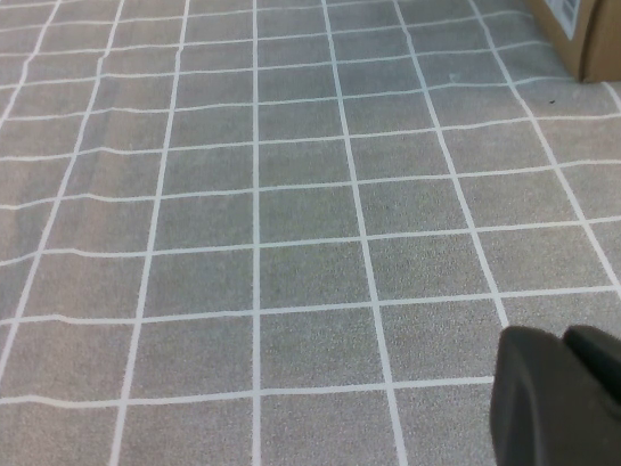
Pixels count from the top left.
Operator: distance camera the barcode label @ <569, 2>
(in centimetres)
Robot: 39.0 cm.
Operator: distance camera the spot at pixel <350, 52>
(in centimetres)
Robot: 42.9 cm.
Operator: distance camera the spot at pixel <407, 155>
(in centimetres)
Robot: 35.0 cm.
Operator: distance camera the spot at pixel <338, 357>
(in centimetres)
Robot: 26.1 cm.
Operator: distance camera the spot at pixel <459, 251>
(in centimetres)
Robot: 30.0 cm.
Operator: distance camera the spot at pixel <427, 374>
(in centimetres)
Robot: 25.4 cm.
